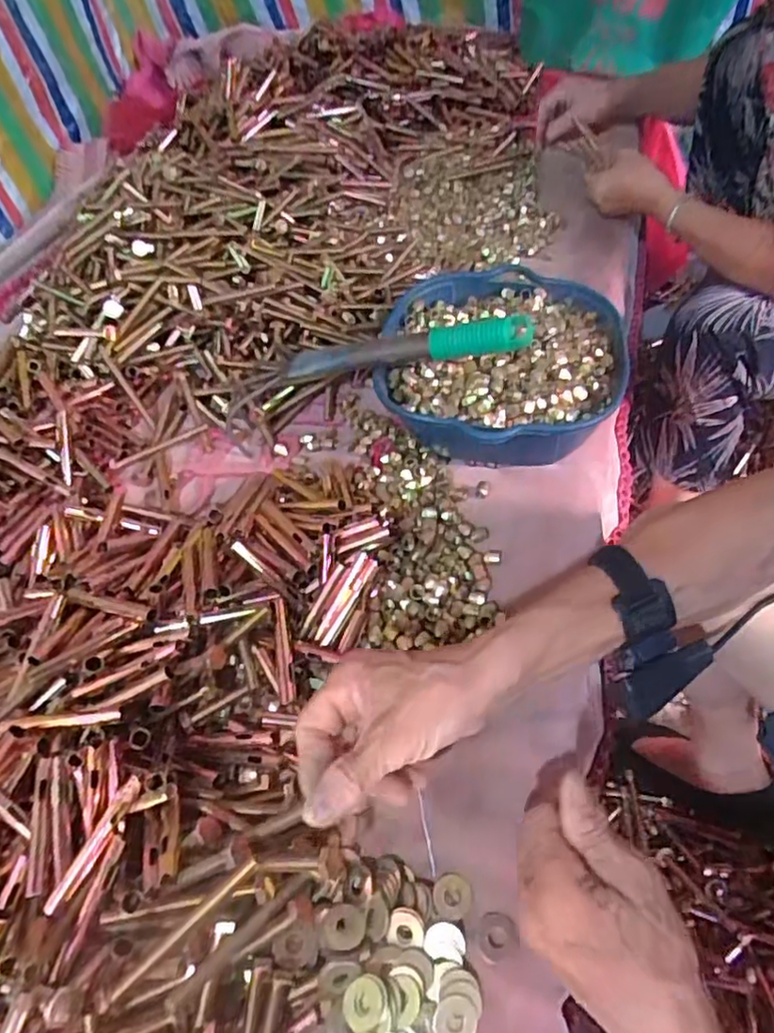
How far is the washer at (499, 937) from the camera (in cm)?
38.3
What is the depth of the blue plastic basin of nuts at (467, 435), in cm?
61.6
